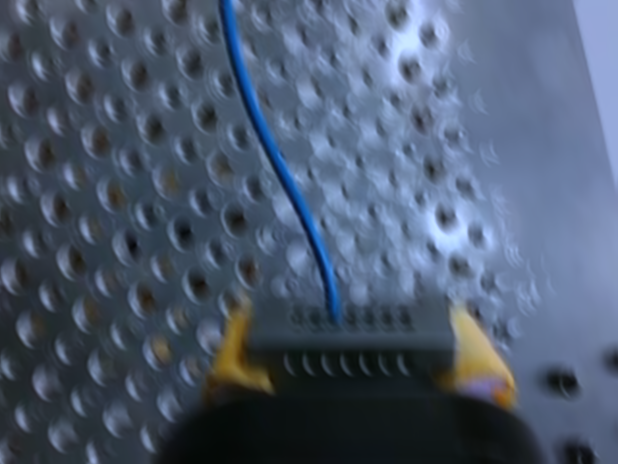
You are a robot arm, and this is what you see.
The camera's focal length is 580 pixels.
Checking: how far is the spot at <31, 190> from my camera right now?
The camera is 21.6 cm from the spot at <31, 190>.

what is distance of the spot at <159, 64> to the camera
About 21.9 cm from the camera.

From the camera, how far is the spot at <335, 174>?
About 22.3 cm from the camera.

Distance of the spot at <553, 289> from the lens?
Looks like 22.9 cm.

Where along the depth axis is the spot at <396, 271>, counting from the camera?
Looks like 22.5 cm.

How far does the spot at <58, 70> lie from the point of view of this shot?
The camera is 21.6 cm from the spot at <58, 70>.

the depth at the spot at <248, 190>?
22.2 cm from the camera.

